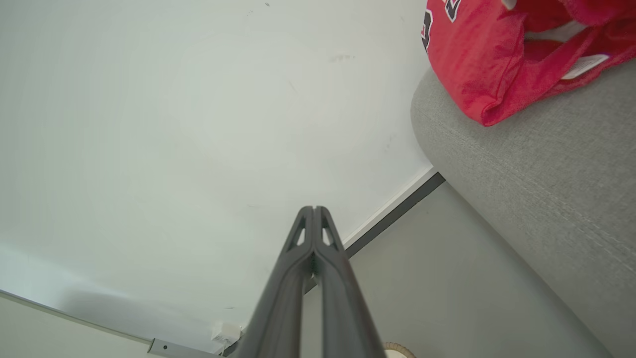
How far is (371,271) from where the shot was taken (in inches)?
28.31

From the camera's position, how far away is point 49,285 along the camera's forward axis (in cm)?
81.3

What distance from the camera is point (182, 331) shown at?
1017 mm

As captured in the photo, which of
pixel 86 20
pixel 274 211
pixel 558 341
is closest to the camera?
pixel 558 341

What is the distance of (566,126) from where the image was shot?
0.171 meters

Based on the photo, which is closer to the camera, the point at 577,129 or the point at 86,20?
the point at 577,129

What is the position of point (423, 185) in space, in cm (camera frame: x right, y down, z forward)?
(29.8, -3.4, 67.3)

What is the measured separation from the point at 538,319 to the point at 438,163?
30.6 centimetres

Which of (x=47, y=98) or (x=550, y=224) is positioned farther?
(x=47, y=98)

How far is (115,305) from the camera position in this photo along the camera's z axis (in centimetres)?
89.6

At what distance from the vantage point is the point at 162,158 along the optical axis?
58.8 centimetres

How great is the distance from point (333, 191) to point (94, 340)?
2.803 feet

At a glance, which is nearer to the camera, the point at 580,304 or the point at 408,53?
the point at 580,304

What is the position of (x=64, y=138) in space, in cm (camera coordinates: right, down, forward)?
(-59.0, -13.7, 54.3)

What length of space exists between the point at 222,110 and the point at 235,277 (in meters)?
0.567

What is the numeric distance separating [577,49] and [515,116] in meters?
0.064

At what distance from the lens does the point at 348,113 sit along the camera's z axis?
1.819 feet

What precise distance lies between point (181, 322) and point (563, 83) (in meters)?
1.249

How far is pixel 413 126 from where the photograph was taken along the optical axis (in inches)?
16.62

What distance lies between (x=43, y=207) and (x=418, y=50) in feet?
3.397

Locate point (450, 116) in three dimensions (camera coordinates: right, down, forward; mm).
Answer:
(167, -101, 297)

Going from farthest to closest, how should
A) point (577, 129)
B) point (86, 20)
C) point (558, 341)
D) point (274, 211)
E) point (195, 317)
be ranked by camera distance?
1. point (195, 317)
2. point (274, 211)
3. point (86, 20)
4. point (558, 341)
5. point (577, 129)

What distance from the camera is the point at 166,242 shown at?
734 mm
